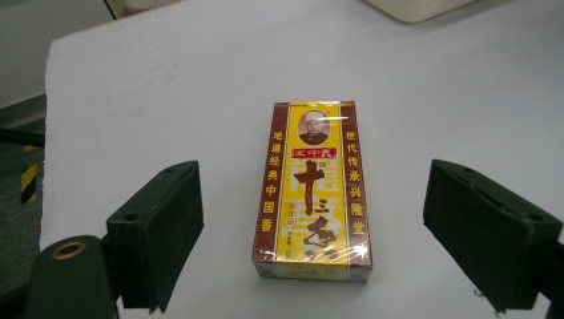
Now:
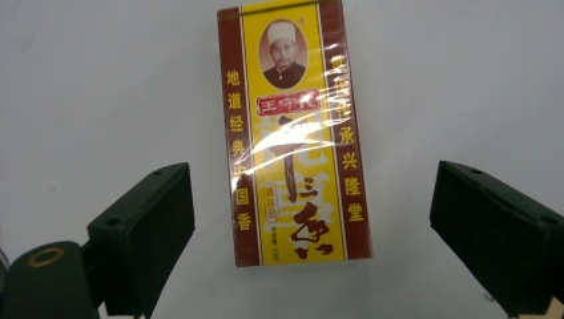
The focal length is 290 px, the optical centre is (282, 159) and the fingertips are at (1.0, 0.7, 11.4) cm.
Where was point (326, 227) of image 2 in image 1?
[334, 237]
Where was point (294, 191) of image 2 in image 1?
[311, 207]
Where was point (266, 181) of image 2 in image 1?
[290, 198]
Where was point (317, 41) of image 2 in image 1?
[337, 123]
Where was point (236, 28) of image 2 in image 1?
[285, 111]
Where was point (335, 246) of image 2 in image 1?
[340, 252]
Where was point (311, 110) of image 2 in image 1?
[330, 158]
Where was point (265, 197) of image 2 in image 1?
[287, 209]
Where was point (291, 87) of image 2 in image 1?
[317, 144]
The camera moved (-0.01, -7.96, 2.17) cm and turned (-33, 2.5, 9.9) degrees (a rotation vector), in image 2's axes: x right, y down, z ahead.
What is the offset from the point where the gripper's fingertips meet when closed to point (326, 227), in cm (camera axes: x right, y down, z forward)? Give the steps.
In image 1: (334, 237)
Lens distortion: small
Corrected for the turn = (334, 237) rotated by (33, -2.5, -9.9) degrees = (320, 57)
Parallax in y = 57 - 227 = -170 px
Pixels from centre = 57 - 159 = -102 px
Depth = (focal length * move down - pixels from centre * move ahead) / parallax = (290 * (-7.96) - (-102) * 2.17) / (-170) = (-2308.4 - (-221.34)) / (-170) = -2087.06 / (-170) = 12.3 cm
Right of the camera = (x - centre x) * depth / focal length = (326 - 282) * 12.3 / 290 = 1.9 cm
Down from the camera = (y - centre y) * depth / focal length = (227 - 159) * 12.3 / 290 = 2.9 cm
Offset = (right, down, depth) - fingertips = (1.9, 2.9, 12.3) - (1.0, 0.7, 11.4) = (0.9, 2.2, 0.9) cm
Would the fingertips close on that exact spot? no
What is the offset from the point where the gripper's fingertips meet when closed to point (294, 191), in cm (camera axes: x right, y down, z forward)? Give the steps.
In image 1: (311, 207)
Lens distortion: small
Corrected for the turn = (311, 207) rotated by (33, -2.5, -9.9) degrees = (293, 28)
Parallax in y = 28 - 191 = -163 px
Pixels from centre = 28 - 159 = -131 px
Depth = (focal length * move down - pixels from centre * move ahead) / parallax = (290 * (-7.96) - (-131) * 2.17) / (-163) = (-2308.4 - (-284.27)) / (-163) = -2024.13 / (-163) = 12.4 cm
Right of the camera = (x - centre x) * depth / focal length = (294 - 282) * 12.4 / 290 = 0.5 cm
Down from the camera = (y - centre y) * depth / focal length = (191 - 159) * 12.4 / 290 = 1.4 cm
Offset = (right, down, depth) - fingertips = (0.5, 1.4, 12.4) - (1.0, 0.7, 11.4) = (-0.5, 0.7, 1.0) cm
Would the fingertips close on that exact spot? maybe
